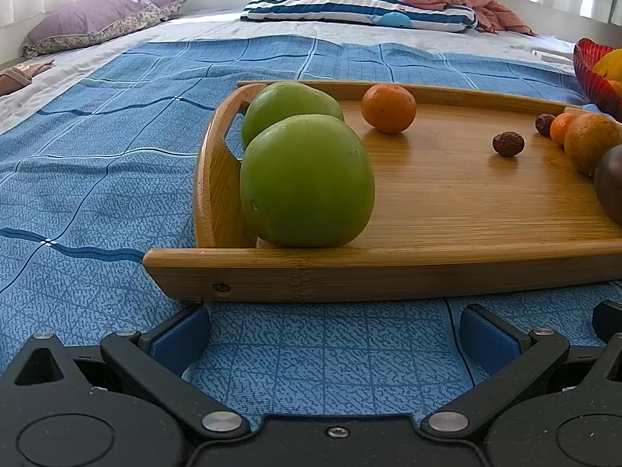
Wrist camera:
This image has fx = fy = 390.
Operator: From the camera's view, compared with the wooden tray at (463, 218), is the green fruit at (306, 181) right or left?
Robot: left
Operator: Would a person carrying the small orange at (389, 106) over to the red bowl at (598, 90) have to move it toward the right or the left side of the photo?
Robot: right
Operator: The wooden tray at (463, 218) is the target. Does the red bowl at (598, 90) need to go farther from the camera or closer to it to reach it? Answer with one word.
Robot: closer
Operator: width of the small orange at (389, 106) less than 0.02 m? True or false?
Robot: False.
